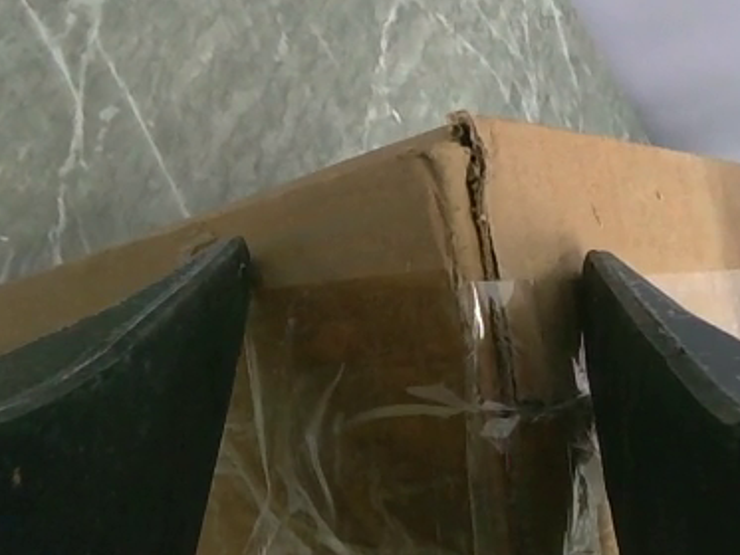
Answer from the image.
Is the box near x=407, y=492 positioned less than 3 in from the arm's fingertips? yes
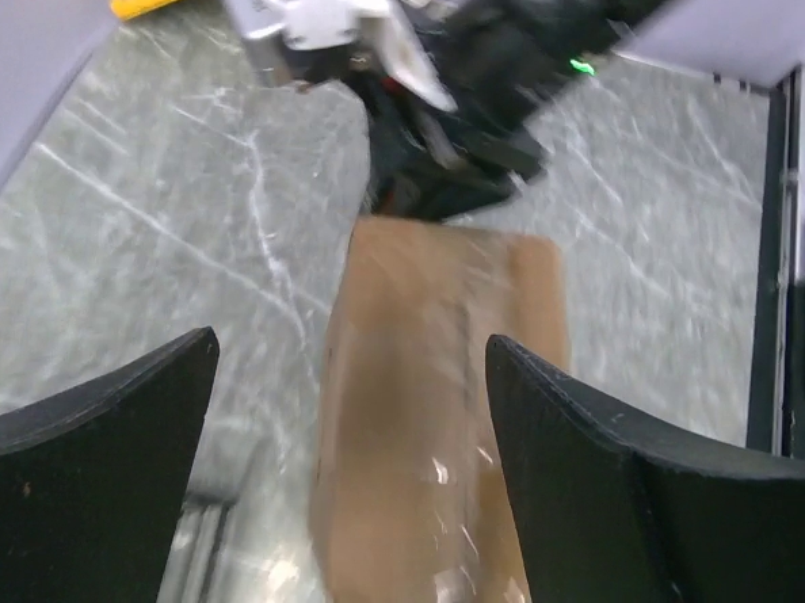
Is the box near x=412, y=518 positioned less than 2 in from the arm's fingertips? no
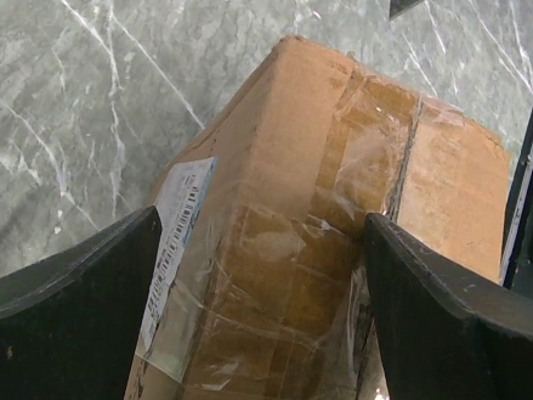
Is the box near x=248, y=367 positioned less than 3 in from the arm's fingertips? yes
